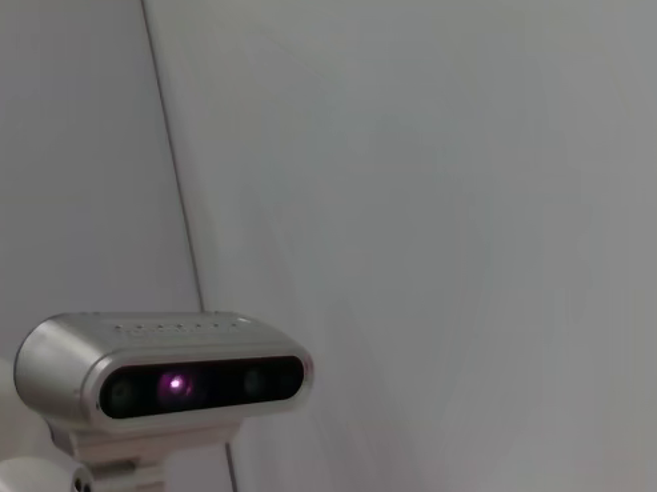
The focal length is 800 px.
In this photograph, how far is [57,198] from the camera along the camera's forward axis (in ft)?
3.369

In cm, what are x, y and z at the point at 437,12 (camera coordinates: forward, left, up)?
(61.9, -8.3, 17.7)

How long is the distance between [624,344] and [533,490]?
16.9cm

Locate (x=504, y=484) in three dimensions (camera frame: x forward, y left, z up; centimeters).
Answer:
(67.6, -14.9, -20.2)

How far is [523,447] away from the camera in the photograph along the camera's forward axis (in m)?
0.649

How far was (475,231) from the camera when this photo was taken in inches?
25.36

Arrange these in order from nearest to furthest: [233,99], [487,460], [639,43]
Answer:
[639,43], [487,460], [233,99]

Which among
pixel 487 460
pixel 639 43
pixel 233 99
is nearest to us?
pixel 639 43

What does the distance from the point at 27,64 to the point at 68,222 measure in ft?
0.650

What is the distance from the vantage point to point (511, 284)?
0.621 meters

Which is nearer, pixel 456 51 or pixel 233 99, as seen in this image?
pixel 456 51

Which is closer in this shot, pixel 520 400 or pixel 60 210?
pixel 520 400

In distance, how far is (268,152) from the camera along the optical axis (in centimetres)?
91.8

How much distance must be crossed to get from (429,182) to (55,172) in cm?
54.9

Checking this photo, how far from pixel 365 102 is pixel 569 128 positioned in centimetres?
23.5

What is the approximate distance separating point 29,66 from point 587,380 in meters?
0.779

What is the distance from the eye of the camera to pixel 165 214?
1091 mm

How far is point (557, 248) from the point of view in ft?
1.889

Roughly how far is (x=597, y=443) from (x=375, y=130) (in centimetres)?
33.0

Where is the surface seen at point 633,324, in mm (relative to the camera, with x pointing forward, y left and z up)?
(537, -205, -53)

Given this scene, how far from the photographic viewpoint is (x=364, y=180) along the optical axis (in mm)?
765

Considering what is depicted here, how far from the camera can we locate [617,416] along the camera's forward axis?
56.4 centimetres

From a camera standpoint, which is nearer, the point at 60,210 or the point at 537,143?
the point at 537,143
